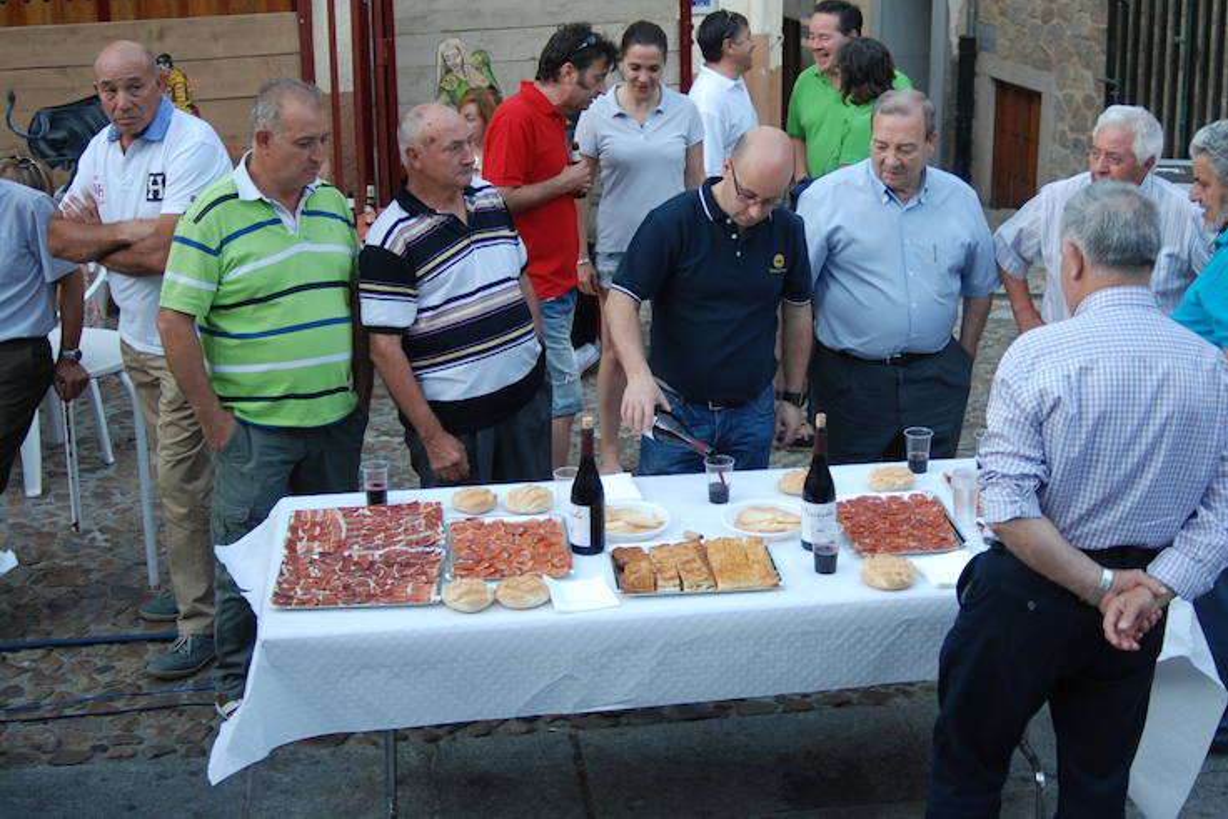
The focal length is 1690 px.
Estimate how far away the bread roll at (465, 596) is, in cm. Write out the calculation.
Opposite edges: (441, 596), (494, 596)
Real size ≈ 12.2 cm
Size in pixels = 494 − 441 = 53 px
Distance = focal length × real size ÷ size in pixels = 1690 × 12.2 ÷ 53 = 389.0 cm
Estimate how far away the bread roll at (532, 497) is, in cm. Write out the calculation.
Opposite edges: (504, 500), (554, 498)
Real size ≈ 13.4 cm
Size in pixels = √((554 − 504)² + (500 − 498)²) = 50 px
Distance = focal length × real size ÷ size in pixels = 1690 × 13.4 ÷ 50 = 452.9 cm
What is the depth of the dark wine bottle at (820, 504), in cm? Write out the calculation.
Opposite edges: (820, 414), (819, 574)
Real size ≈ 39.4 cm
Size in pixels = √((820 − 819)² + (574 − 414)²) = 160 px
Distance = focal length × real size ÷ size in pixels = 1690 × 39.4 ÷ 160 = 416.2 cm
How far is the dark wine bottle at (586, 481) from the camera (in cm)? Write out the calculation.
Opposite edges: (586, 424), (586, 555)
Real size ≈ 32.7 cm
Size in pixels = 555 − 424 = 131 px
Distance = focal length × real size ÷ size in pixels = 1690 × 32.7 ÷ 131 = 421.9 cm
